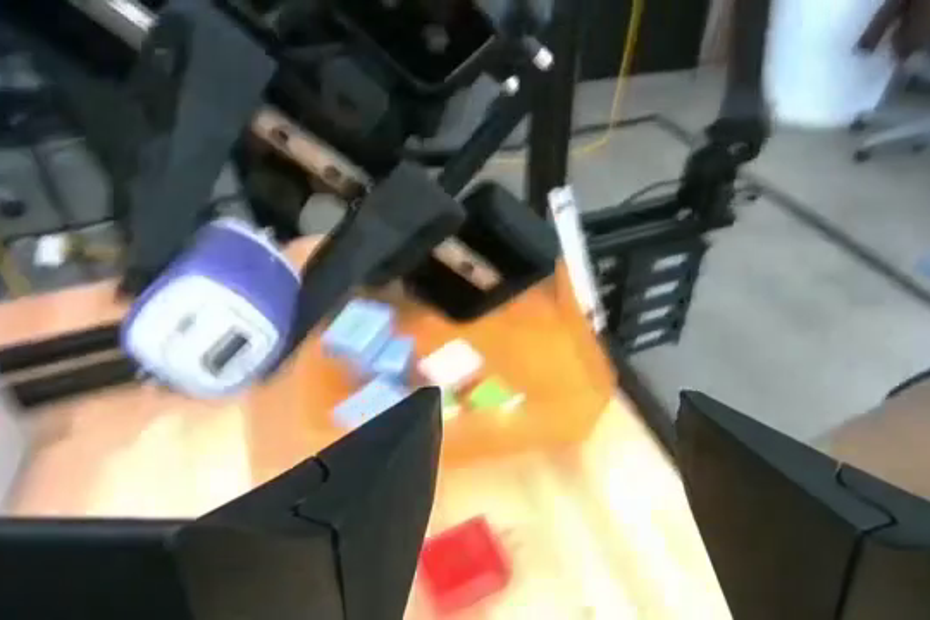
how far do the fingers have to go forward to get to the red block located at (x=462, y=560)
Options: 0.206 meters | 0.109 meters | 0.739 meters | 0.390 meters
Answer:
0.206 meters
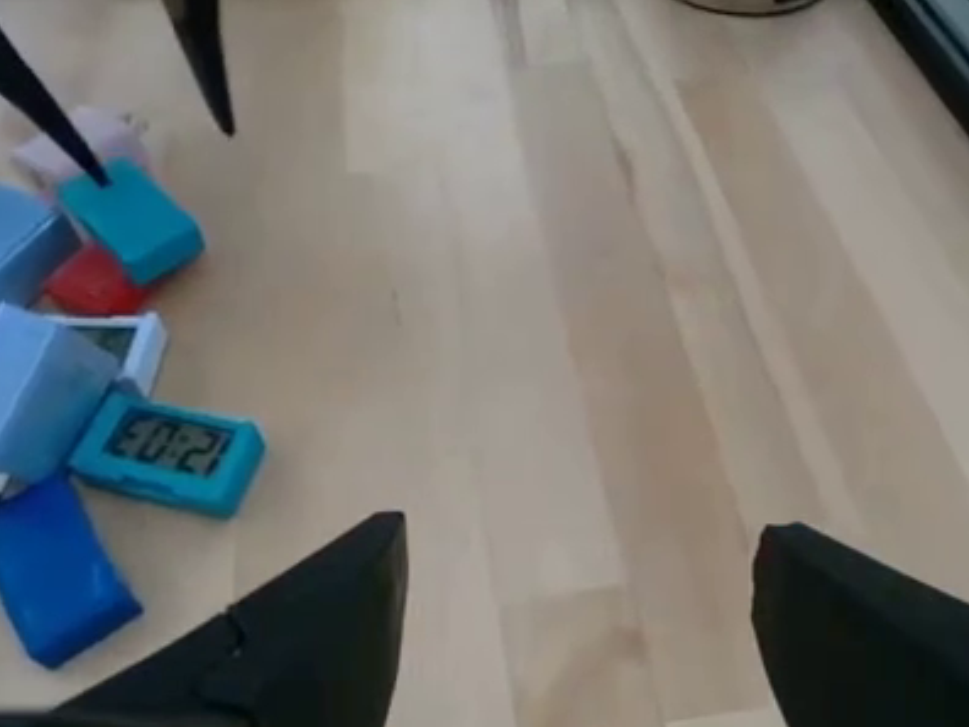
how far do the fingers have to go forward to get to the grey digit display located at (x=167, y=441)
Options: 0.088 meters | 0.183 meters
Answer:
0.183 meters
